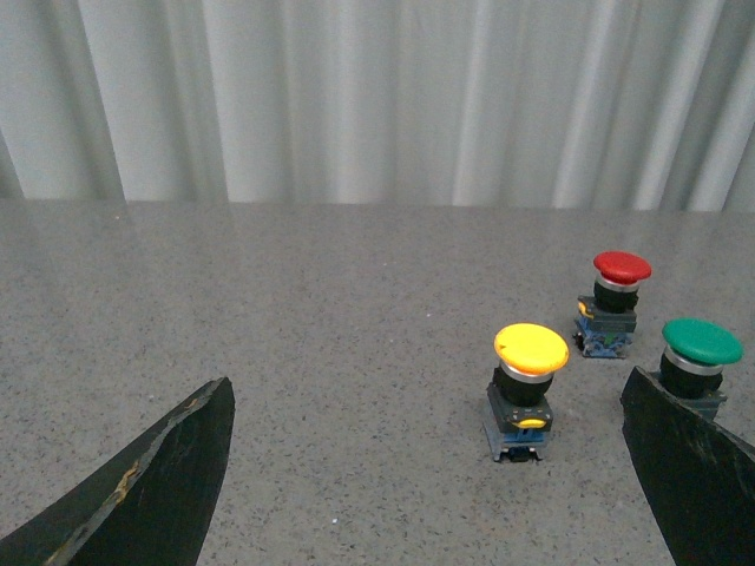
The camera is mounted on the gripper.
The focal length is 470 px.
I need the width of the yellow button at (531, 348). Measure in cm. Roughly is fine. 4 centimetres
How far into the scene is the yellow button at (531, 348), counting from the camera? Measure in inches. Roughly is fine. I'd estimate 10 inches.
